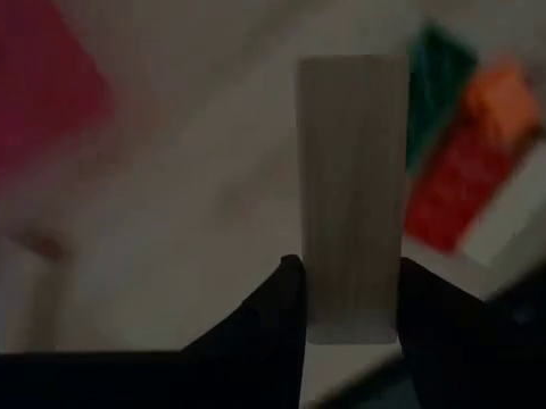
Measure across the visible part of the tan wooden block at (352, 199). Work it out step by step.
Real size ≈ 7.2 cm
Edges: (352, 56), (352, 344)
Size in the image = 344 - 56 = 288 px
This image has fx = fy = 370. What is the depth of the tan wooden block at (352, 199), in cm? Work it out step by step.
Distance = focal length * real size / size in the image = 370 * 7.2 / 288 = 9.2 cm
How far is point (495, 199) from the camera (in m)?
0.199
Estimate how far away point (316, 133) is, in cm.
8.4
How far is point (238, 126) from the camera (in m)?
0.208
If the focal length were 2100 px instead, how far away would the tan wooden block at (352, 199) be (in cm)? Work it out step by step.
Distance = focal length * real size / size in the image = 2100 * 7.2 / 288 = 52.5 cm
